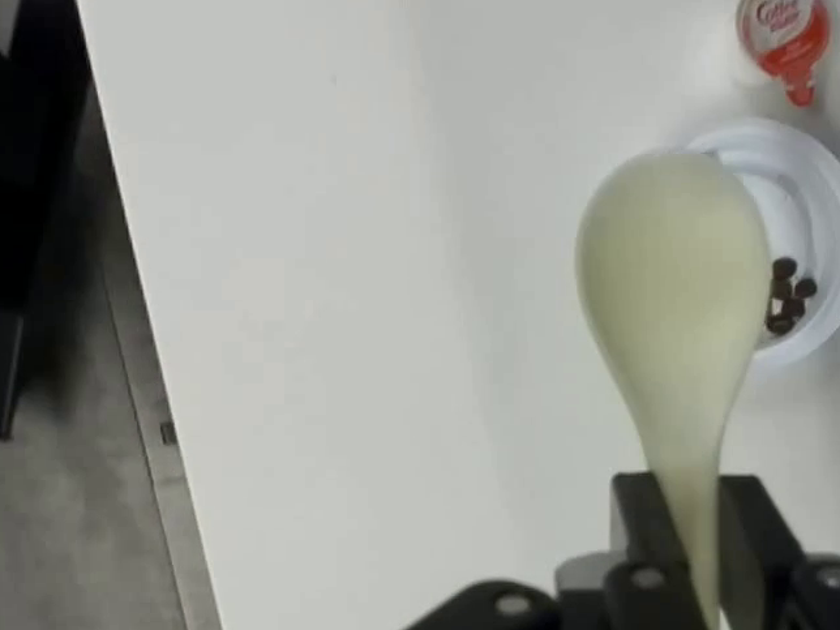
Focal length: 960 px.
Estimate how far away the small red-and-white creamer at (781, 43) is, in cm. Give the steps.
True size ≈ 3.2 cm
Opposite edges: (757, 65), (824, 6)
Size in the image = √((824 − 757)² + (65 − 6)²) = 89 px
Distance from the camera = focal length × true size / size in the image = 960 × 3.2 / 89 = 34.5 cm
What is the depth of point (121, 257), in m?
1.142
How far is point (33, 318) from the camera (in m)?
1.027
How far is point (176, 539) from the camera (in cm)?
117.9
